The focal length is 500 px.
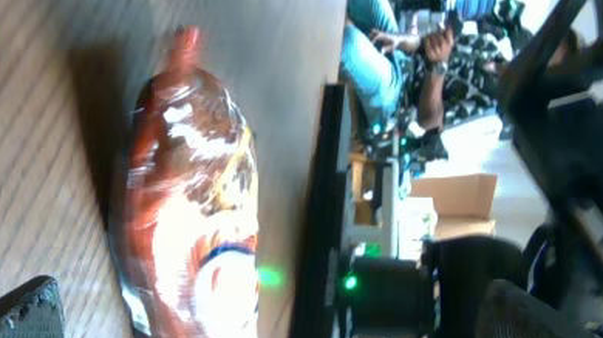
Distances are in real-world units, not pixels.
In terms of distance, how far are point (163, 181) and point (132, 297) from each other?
0.126ft

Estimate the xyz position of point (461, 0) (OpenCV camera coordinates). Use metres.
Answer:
(0.744, -0.788, 2.323)

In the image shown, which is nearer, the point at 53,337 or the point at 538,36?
the point at 53,337

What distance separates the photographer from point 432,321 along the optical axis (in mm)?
362

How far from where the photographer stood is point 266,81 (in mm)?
290

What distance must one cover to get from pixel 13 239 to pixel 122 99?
0.053 meters

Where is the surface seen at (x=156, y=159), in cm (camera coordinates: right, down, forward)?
(-3.4, -0.2, 11.8)

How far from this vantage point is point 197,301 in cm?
13.4

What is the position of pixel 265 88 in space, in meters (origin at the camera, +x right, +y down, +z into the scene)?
(-0.022, -0.047, 0.290)

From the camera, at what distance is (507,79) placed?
10.71 inches

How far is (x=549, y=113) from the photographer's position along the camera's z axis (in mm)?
266

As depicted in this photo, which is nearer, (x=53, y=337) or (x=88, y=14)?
(x=53, y=337)

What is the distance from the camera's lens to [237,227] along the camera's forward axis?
0.451 feet

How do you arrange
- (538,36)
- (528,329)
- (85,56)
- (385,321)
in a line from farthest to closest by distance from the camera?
(385,321) → (538,36) → (85,56) → (528,329)

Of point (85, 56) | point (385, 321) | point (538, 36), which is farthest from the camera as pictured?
point (385, 321)

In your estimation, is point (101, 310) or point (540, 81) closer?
point (101, 310)

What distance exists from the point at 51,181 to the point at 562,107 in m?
0.251

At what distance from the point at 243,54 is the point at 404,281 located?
0.215 metres

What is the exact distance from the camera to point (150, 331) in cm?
14.0

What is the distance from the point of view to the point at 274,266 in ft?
1.045

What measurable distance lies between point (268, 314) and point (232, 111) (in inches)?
7.79

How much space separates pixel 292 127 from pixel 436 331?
0.173 m

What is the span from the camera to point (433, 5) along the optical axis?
7.548 feet
